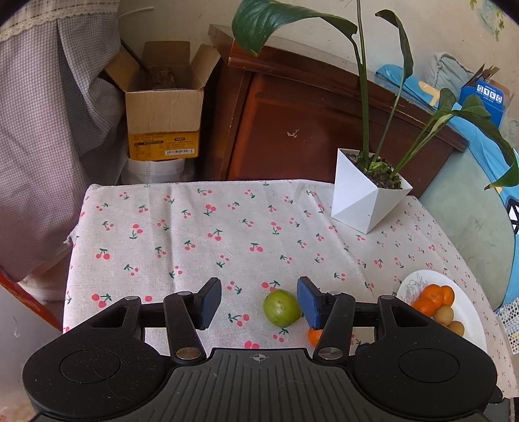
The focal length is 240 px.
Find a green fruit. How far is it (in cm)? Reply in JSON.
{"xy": [282, 309], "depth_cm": 18.2}
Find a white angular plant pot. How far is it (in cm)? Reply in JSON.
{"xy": [361, 204], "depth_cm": 27.9}
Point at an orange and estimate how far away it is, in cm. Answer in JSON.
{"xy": [433, 292], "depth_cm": 22.8}
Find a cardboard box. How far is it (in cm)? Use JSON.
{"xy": [162, 119], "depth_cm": 33.4}
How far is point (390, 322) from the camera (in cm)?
7.1
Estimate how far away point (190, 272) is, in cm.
20.8
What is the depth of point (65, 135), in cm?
22.1
